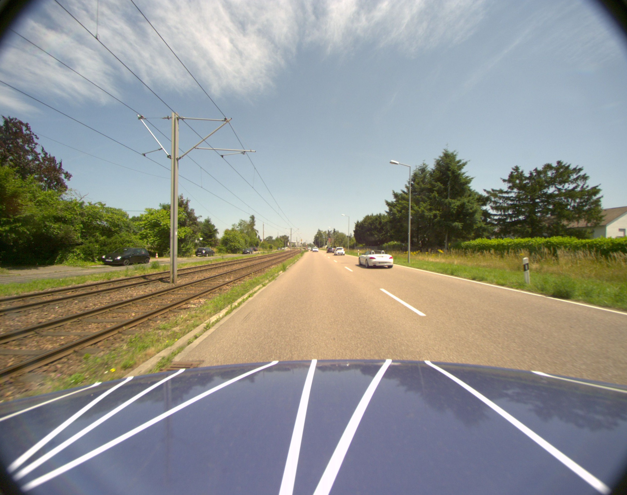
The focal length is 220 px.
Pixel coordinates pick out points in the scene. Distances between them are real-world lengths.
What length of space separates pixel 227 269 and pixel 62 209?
12518 mm

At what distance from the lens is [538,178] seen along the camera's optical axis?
1316 inches

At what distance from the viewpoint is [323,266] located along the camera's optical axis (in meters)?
17.4

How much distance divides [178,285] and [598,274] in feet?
56.3

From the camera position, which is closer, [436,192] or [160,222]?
[160,222]

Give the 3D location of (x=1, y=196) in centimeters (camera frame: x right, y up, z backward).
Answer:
(-1882, 324, -1323)

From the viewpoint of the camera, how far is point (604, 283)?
319 inches

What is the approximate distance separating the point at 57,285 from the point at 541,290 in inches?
682

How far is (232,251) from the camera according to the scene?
1858 inches

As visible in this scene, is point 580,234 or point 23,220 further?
point 580,234

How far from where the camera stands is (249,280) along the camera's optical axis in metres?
11.5

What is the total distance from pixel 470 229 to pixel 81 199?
129 feet

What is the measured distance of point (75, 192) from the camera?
60.1 feet

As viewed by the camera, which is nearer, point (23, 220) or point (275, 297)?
point (275, 297)

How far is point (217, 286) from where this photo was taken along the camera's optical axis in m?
9.80

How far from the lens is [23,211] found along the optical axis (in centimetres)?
1276

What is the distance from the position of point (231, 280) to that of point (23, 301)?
6.74 m

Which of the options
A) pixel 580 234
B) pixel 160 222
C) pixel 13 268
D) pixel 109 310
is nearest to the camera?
pixel 109 310

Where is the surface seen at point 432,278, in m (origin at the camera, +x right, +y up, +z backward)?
(5.61, -1.36, -10.46)

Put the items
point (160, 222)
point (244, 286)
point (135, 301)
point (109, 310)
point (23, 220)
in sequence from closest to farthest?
point (109, 310) → point (135, 301) → point (244, 286) → point (23, 220) → point (160, 222)

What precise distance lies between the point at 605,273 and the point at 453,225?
20.7 m

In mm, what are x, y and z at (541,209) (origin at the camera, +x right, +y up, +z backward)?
(33408, 5943, -32481)

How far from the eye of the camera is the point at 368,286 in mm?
8618
